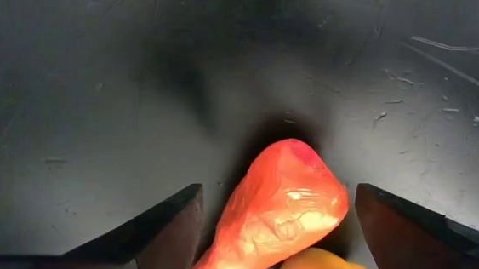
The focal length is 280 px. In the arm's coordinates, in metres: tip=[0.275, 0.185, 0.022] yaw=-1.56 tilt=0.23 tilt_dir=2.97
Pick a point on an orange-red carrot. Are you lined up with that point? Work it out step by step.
Orange-red carrot: pixel (275, 216)
Going straight down, the gripper lands at: (287, 198)
Gap right in the image ≈ -0.005 m
Gap up in the image ≈ -0.001 m
Image right, in the arm's axes = (cos(yaw), sin(yaw)) = (cos(-1.56), sin(-1.56)) = (0.011, -1.000)
Image up, in the arm's axes = (-sin(yaw), cos(yaw)) = (1.000, 0.011)
Move = gap right × image right + gap up × image up = -0.005 × (0.011, -1.000) + (-0.001) × (1.000, 0.011) = (-0.001, 0.005) m
Target = tip + move = (0.275, 0.185) + (-0.001, 0.005) = (0.274, 0.190) m
Distance to move = √((-0.001)² + 0.005²) = 0.005 m
Lined up (within 0.02 m)? 0.005 < 0.02, so yes
